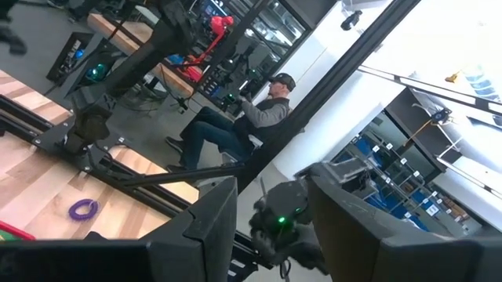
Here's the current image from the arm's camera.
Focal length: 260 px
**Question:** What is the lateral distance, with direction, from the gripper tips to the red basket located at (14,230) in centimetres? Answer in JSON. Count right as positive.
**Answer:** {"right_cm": -34.1}

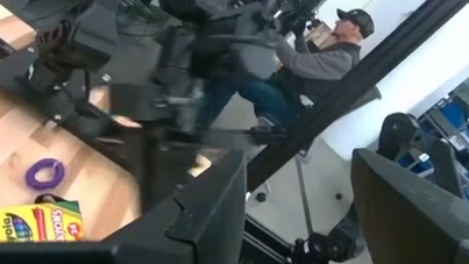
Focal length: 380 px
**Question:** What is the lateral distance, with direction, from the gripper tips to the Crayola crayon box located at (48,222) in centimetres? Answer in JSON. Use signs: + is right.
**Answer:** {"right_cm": -27.2}

